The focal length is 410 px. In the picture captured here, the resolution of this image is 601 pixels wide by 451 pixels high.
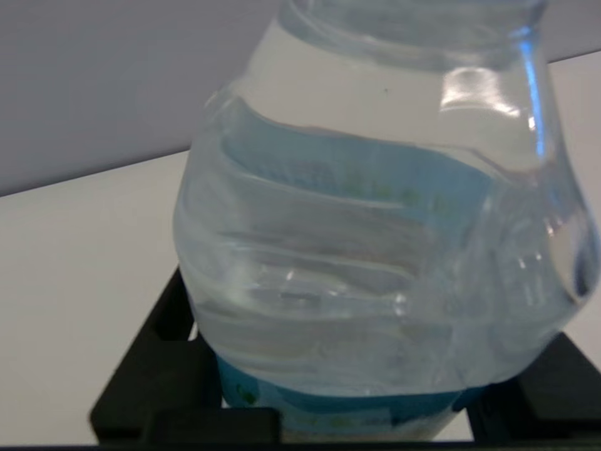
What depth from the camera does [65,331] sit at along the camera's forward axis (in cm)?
18.3

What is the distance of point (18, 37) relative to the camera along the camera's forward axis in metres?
0.194

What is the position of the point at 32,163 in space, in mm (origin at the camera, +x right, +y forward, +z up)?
(-159, 239, 37)

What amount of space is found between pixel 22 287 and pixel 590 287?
296mm

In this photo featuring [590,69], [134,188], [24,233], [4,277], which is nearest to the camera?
[4,277]

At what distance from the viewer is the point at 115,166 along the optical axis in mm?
267

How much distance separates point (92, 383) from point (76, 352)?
18mm

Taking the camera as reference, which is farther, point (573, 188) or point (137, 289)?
point (573, 188)

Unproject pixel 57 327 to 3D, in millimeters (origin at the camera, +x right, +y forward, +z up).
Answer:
(-112, 184, -47)

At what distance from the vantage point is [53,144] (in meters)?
0.237

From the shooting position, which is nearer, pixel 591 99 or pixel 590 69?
pixel 591 99

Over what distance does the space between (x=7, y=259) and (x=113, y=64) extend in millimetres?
118

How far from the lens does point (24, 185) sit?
0.246m

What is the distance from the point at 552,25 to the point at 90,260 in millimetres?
444

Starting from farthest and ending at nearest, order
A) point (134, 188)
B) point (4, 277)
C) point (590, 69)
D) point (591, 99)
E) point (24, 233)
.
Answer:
point (590, 69), point (591, 99), point (134, 188), point (24, 233), point (4, 277)

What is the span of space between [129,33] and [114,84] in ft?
0.099

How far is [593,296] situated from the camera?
0.214 metres

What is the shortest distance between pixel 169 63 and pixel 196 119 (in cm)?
4.2

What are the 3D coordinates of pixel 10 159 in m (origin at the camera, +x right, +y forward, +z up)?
(-0.166, 0.231, 0.038)

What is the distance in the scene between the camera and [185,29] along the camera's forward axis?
0.748ft

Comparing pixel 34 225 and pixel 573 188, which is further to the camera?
pixel 573 188

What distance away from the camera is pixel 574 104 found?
0.362 m

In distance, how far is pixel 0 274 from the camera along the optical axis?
0.202 metres
